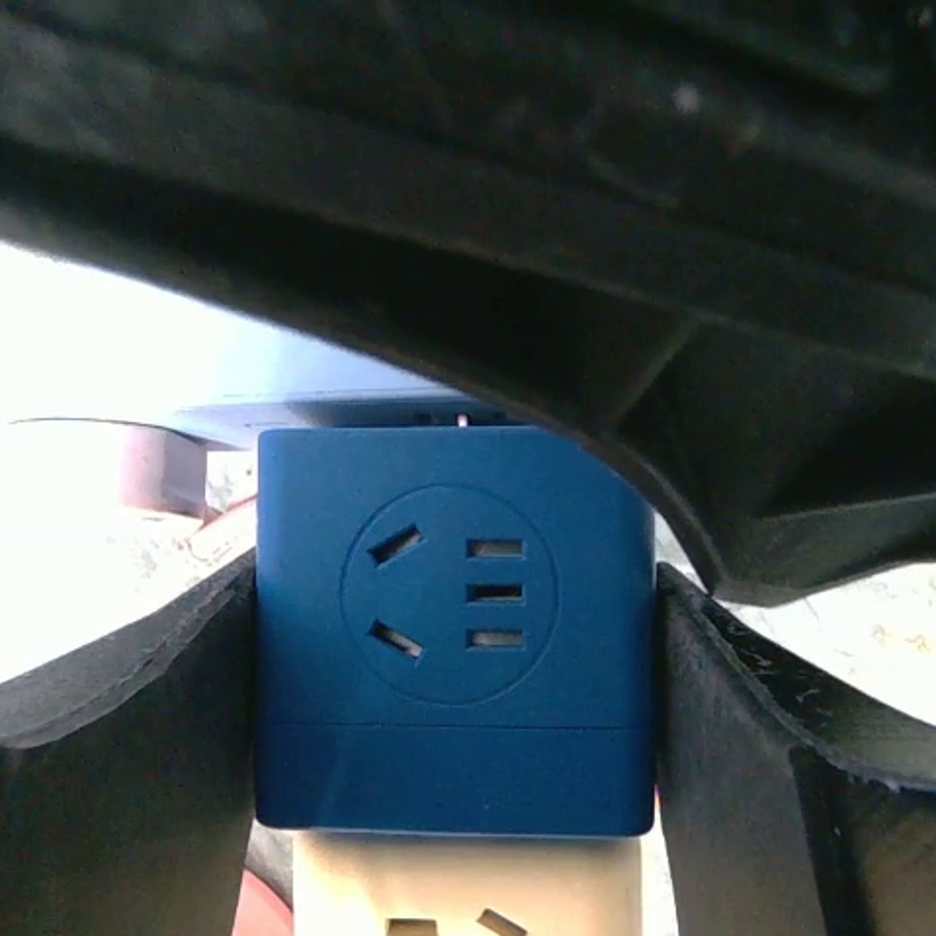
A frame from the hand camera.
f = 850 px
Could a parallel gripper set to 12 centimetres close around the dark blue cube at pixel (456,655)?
Yes
